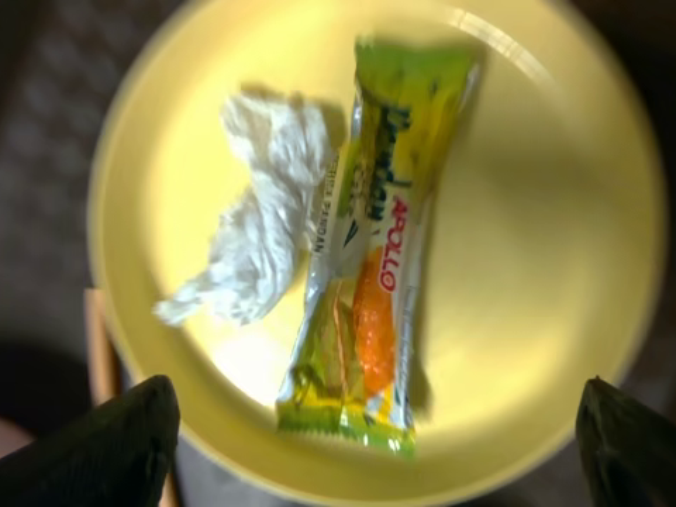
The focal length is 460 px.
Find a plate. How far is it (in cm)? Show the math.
Pixel: (542, 273)
Edges: (92, 252), (662, 252)
Span in the image = 662 - 92 = 570 px
Physical span ≈ 18.8 cm
Distance from the camera = focal length × physical span / span in the image = 460 × 18.8 / 570 = 15.2 cm
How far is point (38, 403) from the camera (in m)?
0.183
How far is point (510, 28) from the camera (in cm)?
14.4
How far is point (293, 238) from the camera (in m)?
0.146
